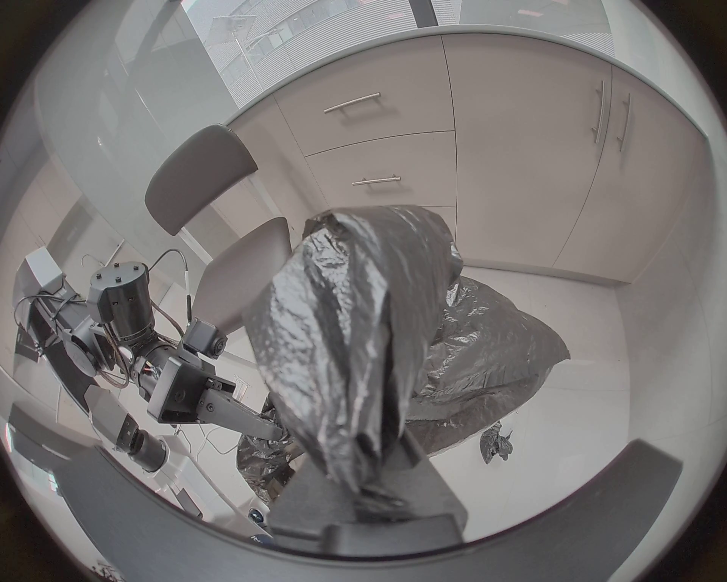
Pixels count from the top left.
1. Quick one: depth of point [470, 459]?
~16.4 inches.
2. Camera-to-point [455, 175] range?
~17.5 inches.
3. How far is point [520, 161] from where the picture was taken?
~13.2 inches.
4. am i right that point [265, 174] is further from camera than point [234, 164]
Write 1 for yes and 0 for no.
1
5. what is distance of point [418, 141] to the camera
~15.9 inches.
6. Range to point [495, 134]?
~12.4 inches.
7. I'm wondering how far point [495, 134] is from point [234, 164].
~27.1 inches.
